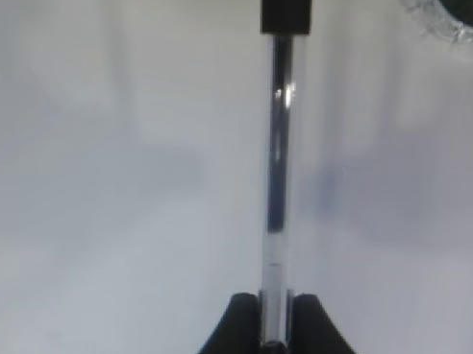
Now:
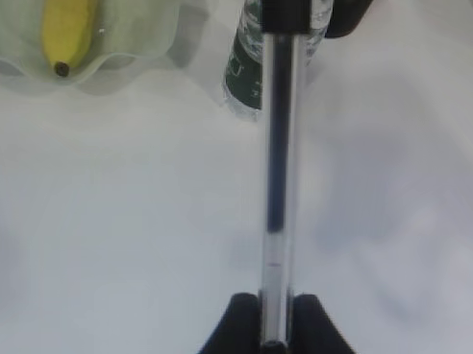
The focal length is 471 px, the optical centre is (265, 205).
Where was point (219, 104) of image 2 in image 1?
[408, 10]
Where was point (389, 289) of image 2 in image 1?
out of view
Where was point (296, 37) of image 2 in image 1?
moved
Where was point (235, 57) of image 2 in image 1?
out of view
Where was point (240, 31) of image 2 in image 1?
out of view
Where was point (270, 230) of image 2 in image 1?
moved
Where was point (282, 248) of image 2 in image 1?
moved
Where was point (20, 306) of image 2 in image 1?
[111, 270]
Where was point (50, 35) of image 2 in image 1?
out of view
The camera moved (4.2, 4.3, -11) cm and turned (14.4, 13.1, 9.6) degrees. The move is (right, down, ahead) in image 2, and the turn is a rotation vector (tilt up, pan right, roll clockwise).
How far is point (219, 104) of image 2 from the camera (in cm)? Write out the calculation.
In image 1: (408, 10)
Lens distortion: small
Without the rotation = (408, 10) rotated by (-14.4, -13.1, -9.6) degrees = (269, 132)
Parallax in x = 269 − 219 = 50 px
Pixels from centre = 269 − 265 = 4 px
Depth = (focal length × move right − pixels from centre × move ahead) ÷ parallax = (471 × 4.2 − 4 × (-11)) ÷ 50 = (1978.2 − (-44)) ÷ 50 = 2022.2 ÷ 50 = 40.4 cm
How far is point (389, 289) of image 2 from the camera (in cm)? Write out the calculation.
In image 1: out of view, so can't triangulate
Depth by eye ≈ 39.3 cm
